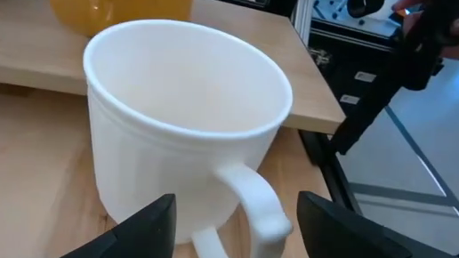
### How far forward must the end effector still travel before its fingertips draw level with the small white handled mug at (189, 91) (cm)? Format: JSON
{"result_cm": 6.2}

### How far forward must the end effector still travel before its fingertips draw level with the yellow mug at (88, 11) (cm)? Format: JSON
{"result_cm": 8.3}

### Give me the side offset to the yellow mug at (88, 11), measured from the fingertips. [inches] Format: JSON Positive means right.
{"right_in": -3.1}

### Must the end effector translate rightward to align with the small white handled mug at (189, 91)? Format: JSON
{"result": false}

